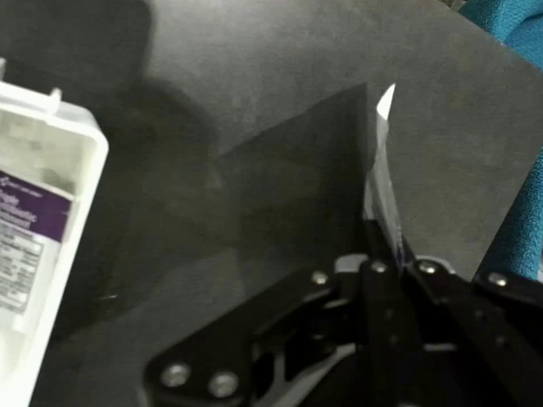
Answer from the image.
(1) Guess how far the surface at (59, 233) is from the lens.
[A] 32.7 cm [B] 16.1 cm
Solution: [B]
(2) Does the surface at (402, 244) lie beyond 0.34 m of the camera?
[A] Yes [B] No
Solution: [B]
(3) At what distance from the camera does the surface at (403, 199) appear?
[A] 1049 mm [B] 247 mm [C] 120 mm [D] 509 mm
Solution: [B]
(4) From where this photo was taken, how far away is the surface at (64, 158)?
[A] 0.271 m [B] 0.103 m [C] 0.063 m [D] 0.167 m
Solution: [D]
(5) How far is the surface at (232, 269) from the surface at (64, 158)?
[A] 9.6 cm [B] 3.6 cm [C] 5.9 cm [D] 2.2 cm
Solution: [A]
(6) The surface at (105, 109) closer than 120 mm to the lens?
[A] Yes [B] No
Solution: [B]
